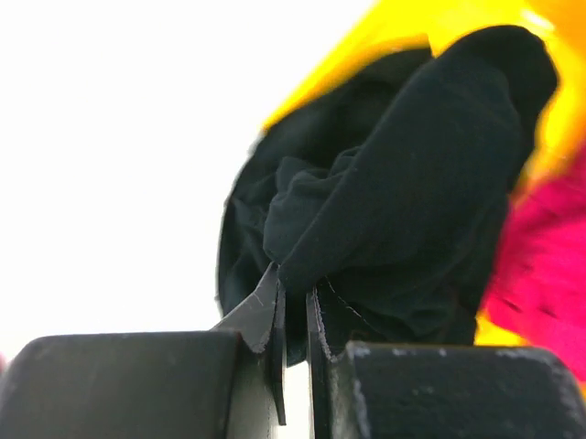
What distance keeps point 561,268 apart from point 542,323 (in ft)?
0.168

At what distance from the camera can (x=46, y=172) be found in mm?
531

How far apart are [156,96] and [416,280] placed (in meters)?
0.412

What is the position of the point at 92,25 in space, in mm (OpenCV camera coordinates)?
(-270, -260, 461)

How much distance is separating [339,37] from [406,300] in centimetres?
29.7

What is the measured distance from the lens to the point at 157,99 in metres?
0.438

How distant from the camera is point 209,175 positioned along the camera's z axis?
425 millimetres

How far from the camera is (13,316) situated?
0.610 metres

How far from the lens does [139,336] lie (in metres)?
0.034

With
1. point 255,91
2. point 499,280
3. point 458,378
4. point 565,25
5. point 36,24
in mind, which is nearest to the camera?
point 458,378

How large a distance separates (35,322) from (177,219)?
14.13 inches

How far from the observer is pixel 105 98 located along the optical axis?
1.537 feet

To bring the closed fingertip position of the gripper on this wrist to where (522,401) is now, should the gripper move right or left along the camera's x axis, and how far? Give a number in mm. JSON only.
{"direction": "right", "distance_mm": 20}

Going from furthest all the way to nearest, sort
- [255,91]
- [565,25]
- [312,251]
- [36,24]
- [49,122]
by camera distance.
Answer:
[49,122], [36,24], [255,91], [565,25], [312,251]

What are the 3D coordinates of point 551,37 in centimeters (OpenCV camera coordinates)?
(19.5, -14.6, 27.6)

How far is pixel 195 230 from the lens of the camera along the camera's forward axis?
443 mm

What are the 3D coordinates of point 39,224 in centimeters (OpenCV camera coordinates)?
(-40.4, -0.1, 55.2)

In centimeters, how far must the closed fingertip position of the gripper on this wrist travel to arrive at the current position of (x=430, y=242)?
5.5

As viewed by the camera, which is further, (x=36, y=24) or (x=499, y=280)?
(x=36, y=24)

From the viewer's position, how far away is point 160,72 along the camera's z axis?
43.1 cm

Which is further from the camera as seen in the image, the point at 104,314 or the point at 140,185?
the point at 104,314

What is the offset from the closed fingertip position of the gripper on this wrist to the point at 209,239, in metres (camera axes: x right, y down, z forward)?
(-0.109, -0.001, 0.287)

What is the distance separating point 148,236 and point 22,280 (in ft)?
0.963

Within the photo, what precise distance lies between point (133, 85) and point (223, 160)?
16.2cm

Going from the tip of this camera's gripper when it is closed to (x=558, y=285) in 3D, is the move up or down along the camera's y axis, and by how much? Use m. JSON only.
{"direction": "down", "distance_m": 0.033}

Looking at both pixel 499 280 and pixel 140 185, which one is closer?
pixel 499 280

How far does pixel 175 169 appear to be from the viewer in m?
0.442
